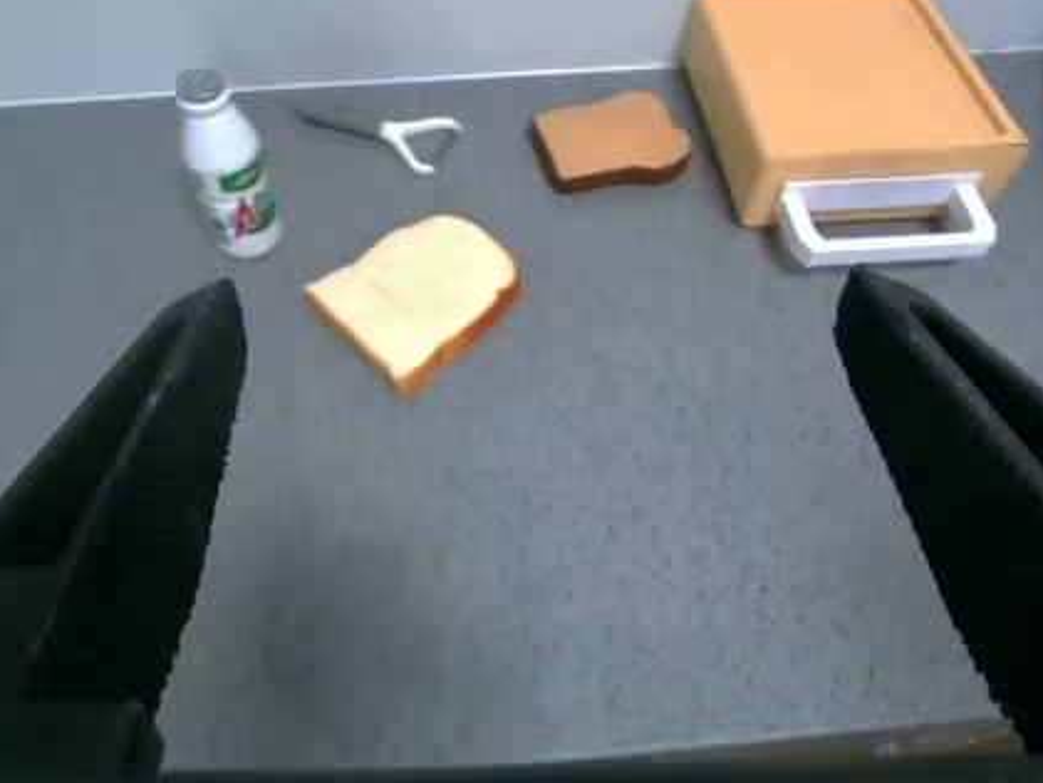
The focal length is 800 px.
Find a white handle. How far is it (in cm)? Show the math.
Position in the image: (947, 189)
Endpoints: (781, 225), (989, 215)
Size in pixels = √((989 - 781)² + (225 - 215)²) = 208 px
Physical size ≈ 15.3 cm
Distance = focal length × physical size / size in pixels = 800 × 15.3 / 208 = 58.8 cm
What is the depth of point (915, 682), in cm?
43.6
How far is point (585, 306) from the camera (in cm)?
58.4
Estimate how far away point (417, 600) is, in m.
0.463
